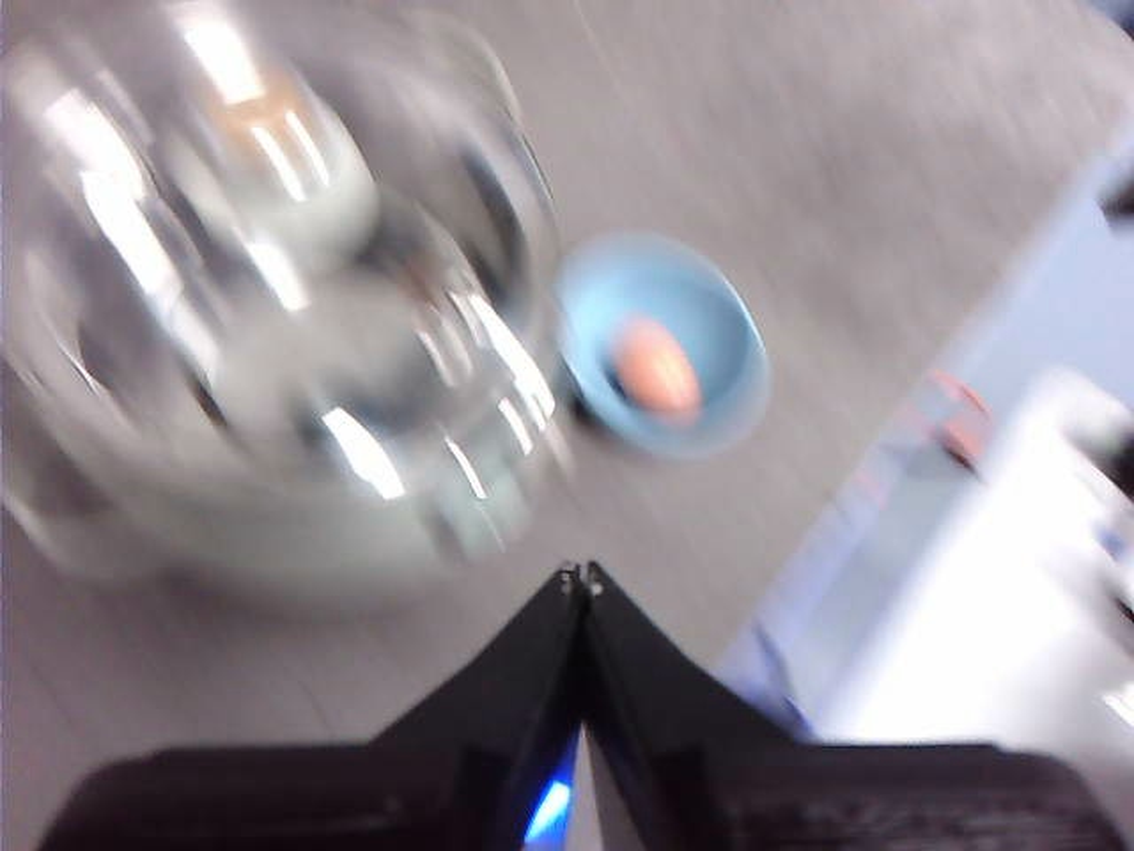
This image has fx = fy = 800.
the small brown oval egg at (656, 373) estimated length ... 66 millimetres
